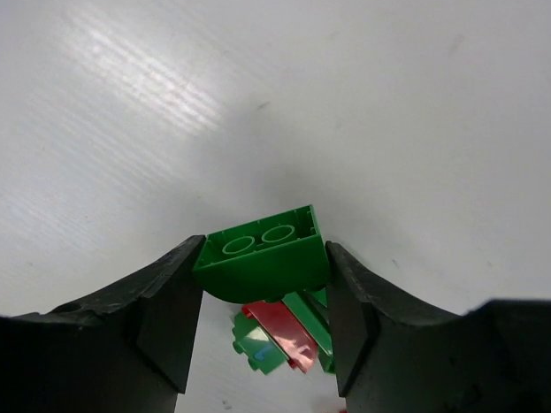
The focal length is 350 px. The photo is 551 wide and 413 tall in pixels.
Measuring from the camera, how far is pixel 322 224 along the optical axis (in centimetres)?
23.4

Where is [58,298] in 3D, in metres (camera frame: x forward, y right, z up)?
(0.218, -0.137, -0.058)

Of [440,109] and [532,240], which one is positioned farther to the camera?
[532,240]

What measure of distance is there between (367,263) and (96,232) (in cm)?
17.9

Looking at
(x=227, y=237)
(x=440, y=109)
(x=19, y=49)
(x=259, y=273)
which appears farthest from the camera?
(x=440, y=109)

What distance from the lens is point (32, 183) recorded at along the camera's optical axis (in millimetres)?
203

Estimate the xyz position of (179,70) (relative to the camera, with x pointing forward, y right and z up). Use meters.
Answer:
(0.203, -0.056, 0.079)

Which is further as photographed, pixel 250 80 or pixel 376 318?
pixel 250 80

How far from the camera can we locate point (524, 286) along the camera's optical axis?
0.881ft

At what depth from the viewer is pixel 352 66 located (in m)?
0.217

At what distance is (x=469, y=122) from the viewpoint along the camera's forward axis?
23.6 cm

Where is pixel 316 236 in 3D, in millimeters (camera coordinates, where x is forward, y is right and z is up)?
(122, 14, -11)

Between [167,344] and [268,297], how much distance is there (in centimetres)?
4.7

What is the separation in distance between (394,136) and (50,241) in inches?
8.94

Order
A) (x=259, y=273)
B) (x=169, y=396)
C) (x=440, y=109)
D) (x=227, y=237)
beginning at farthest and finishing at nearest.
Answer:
(x=440, y=109)
(x=227, y=237)
(x=259, y=273)
(x=169, y=396)

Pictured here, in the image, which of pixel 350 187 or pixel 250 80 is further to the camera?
pixel 350 187

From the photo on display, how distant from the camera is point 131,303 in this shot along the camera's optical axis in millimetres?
78

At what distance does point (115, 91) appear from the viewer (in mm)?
200

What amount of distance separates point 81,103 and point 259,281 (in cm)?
15.3

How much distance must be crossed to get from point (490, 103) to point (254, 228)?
19.5 cm

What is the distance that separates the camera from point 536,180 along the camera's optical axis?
0.252m

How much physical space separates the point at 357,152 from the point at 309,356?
134 millimetres

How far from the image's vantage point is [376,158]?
0.231m
